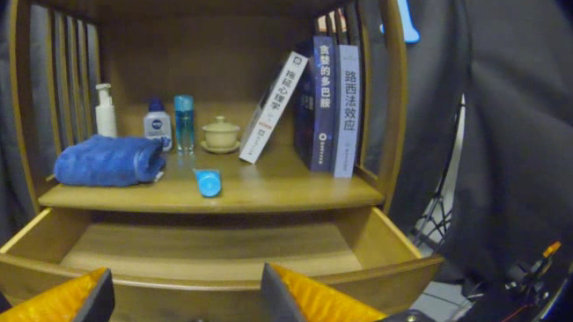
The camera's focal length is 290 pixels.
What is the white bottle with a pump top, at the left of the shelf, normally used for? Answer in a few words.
Dispensing liquid such as soap or lotion

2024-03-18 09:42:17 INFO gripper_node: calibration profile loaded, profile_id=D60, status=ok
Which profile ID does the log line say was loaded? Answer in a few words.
Profile ID D60

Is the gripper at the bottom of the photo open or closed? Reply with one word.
Open

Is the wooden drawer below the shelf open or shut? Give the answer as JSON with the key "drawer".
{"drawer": "open"}

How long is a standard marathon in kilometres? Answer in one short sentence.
A standard marathon is 42.195 kilometres long.

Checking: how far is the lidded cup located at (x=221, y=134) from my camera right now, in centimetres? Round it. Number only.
58

